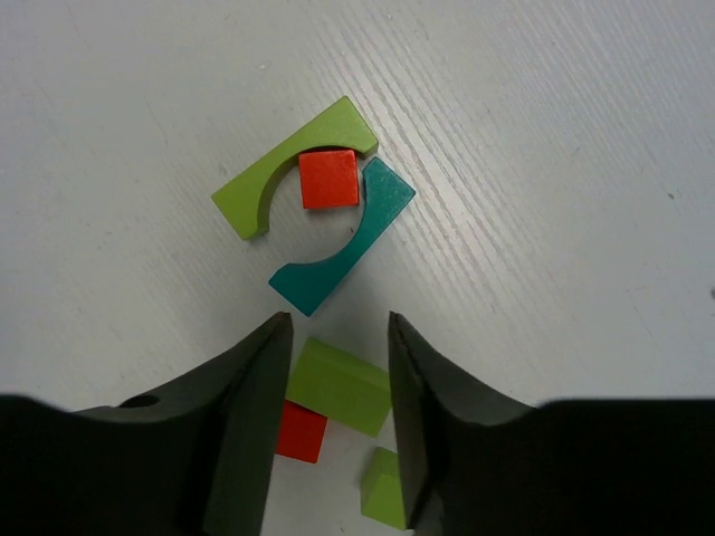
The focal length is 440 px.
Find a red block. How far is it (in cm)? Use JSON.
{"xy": [302, 432], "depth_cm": 20.8}
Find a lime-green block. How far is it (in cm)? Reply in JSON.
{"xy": [333, 384], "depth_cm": 20.5}
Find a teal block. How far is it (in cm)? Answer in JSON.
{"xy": [308, 284], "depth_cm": 20.0}
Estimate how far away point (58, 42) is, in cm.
21.0
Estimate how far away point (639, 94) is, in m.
0.208
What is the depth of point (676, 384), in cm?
22.7
